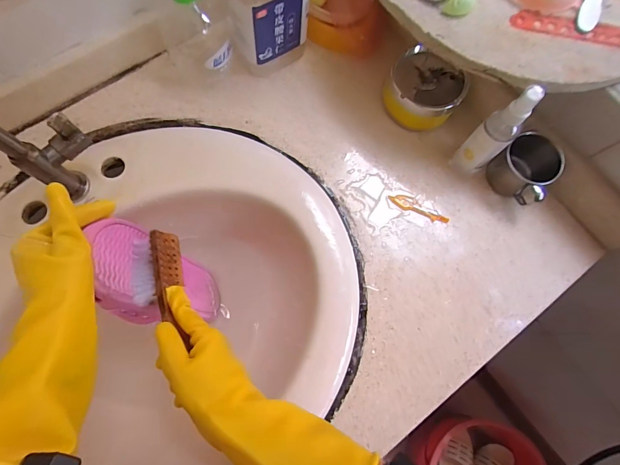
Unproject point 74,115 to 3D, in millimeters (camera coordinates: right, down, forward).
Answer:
(-320, -159, 469)

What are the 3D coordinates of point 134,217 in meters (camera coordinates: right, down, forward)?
(-0.240, -0.020, 0.478)

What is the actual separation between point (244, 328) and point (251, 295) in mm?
50

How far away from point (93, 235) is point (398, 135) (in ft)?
1.280

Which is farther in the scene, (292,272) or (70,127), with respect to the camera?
(292,272)

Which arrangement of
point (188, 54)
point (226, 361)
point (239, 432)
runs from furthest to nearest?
point (188, 54) > point (226, 361) > point (239, 432)

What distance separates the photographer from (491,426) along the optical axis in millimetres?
988

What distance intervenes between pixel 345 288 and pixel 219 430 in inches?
8.00

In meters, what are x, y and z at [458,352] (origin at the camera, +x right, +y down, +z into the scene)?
(0.172, 0.140, 0.421)

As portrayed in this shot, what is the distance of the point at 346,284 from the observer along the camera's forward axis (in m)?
0.426

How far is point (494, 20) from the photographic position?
0.370m

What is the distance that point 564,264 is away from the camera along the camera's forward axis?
0.462 m

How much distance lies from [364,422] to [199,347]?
0.668ft

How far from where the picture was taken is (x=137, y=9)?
1.455 ft

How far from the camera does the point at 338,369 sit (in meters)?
0.404

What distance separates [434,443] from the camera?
88.9 centimetres

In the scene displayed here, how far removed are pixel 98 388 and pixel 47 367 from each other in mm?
231

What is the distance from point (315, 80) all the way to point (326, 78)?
0.64 inches

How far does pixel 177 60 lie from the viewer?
49.0cm

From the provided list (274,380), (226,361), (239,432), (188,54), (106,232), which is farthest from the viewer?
(188,54)

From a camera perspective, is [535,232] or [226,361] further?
[535,232]

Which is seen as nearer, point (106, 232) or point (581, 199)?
point (106, 232)

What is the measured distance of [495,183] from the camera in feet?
1.568
